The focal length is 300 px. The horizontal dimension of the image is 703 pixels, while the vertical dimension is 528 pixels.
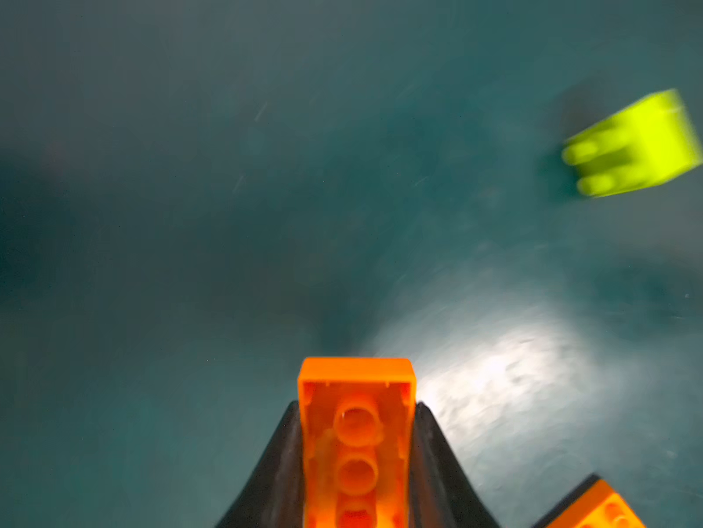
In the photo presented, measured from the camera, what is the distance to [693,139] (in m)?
0.138

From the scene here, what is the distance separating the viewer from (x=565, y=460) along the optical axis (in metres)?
0.150

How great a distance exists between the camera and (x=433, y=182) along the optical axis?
0.148 metres

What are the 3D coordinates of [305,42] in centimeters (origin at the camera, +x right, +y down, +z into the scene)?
(-2.3, -10.6, 14.9)

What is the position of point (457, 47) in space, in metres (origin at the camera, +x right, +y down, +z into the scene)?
(0.053, -0.102, 0.144)

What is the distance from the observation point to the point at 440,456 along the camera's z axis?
71 mm

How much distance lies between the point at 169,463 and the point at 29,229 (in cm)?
14.0

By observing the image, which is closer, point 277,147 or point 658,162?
point 658,162

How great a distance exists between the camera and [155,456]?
164 mm

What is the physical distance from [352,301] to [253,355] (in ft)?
0.192

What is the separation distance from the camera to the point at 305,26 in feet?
0.487

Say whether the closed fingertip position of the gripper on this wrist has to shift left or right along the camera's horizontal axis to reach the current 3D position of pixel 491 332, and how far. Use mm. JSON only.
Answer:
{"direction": "right", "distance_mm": 68}

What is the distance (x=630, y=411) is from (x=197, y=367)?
0.224 meters

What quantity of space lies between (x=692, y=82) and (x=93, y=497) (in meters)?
0.370

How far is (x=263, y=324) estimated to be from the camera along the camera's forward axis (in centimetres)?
15.7

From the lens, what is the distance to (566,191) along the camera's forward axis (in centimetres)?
14.3

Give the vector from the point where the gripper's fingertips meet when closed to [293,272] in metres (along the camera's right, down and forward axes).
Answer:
(-0.033, -0.044, 0.058)

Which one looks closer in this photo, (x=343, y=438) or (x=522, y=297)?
(x=343, y=438)

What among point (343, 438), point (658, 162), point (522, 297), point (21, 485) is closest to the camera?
point (343, 438)

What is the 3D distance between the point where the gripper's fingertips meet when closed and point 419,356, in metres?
0.065

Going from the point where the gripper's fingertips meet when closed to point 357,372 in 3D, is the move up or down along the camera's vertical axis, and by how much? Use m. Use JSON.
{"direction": "up", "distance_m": 0.020}

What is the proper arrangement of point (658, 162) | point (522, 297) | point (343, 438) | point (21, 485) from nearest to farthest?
point (343, 438) → point (658, 162) → point (522, 297) → point (21, 485)

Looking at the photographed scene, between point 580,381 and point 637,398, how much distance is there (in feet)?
0.097

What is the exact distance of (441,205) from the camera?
14.8cm

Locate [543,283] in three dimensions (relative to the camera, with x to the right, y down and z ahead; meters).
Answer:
(0.098, 0.009, 0.146)

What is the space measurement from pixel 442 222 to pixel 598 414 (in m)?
0.121

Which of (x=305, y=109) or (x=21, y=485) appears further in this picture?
(x=21, y=485)
